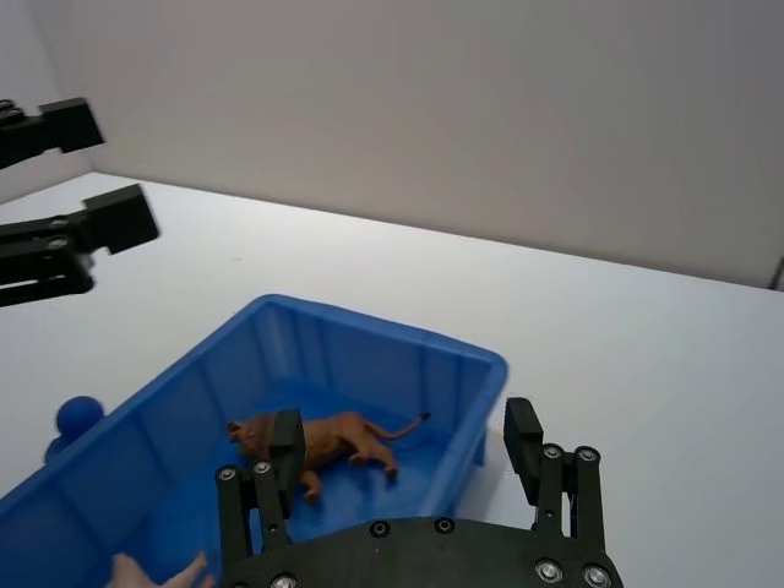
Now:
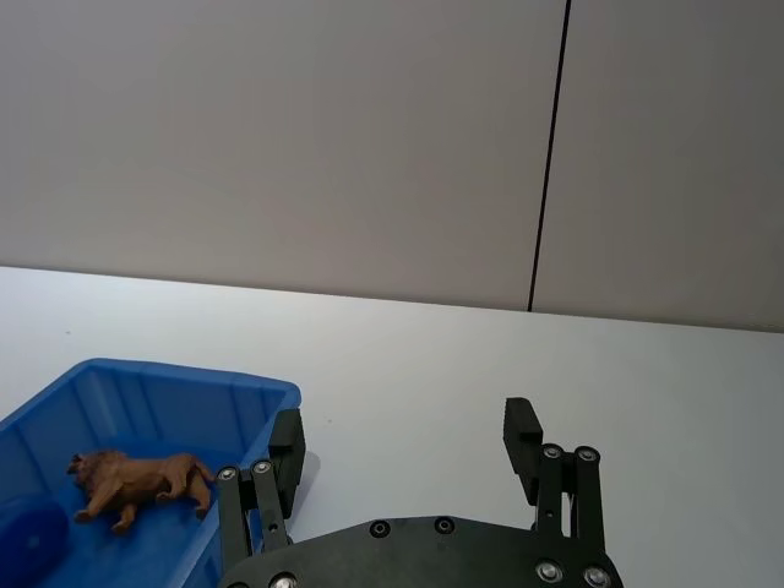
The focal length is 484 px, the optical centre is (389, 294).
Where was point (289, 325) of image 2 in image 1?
[465, 275]
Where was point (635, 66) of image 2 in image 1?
out of view
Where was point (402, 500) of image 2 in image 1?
[619, 518]
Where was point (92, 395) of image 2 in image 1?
[268, 332]
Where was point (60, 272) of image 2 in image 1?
[232, 197]
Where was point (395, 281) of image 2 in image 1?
[593, 234]
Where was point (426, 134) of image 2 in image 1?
[679, 43]
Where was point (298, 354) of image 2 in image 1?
[477, 310]
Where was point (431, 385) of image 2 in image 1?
[646, 371]
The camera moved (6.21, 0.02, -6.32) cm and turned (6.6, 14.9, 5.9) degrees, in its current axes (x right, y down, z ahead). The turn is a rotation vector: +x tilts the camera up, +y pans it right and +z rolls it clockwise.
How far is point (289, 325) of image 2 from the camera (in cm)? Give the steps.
Same point in image 1: (465, 275)
Lens distortion: small
With the camera's turn undone = (465, 275) rotated by (-6.6, -14.9, -5.9) degrees = (339, 330)
Parallax in x = 339 - 289 = 50 px
Pixels from centre = 339 - 389 = -50 px
Depth = (focal length · move right - pixels from centre · move ahead) / parallax = (484 · 6.21 - (-50) · (-6.32)) / 50 = (3005.64 - 316) / 50 = 2689.64 / 50 = 53.8 cm
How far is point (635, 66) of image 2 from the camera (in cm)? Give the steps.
Same point in image 1: out of view, so can't triangulate
Depth by eye ≈ 43.5 cm
